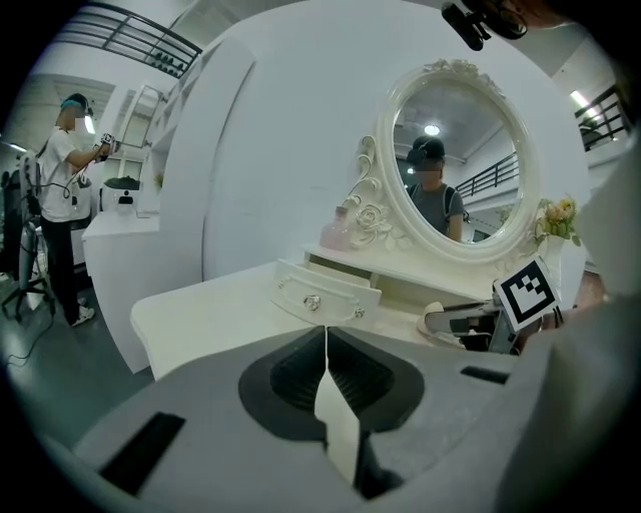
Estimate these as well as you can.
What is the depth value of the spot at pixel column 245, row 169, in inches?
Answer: 22.0 in
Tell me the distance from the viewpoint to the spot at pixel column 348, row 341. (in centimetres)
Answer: 7.6 cm
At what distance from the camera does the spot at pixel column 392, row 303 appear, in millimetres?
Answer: 337 mm
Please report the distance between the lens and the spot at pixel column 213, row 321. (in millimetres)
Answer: 169 mm
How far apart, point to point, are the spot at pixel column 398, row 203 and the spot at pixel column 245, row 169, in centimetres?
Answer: 60.7 cm
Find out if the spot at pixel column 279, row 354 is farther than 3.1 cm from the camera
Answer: yes
